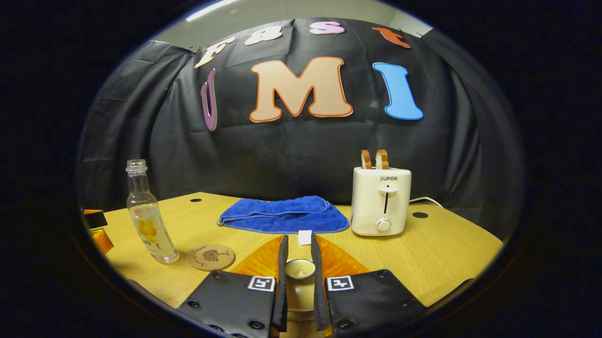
- shallower of pixel (251, 162) and pixel (403, 207): Pixel (403, 207).
- pixel (249, 213) z-depth: 0.41 m.
- farther of pixel (300, 228) and pixel (283, 69): Pixel (283, 69).
- pixel (282, 68) depth from viewpoint: 0.49 m.
- pixel (389, 78) depth estimate: 0.42 m.
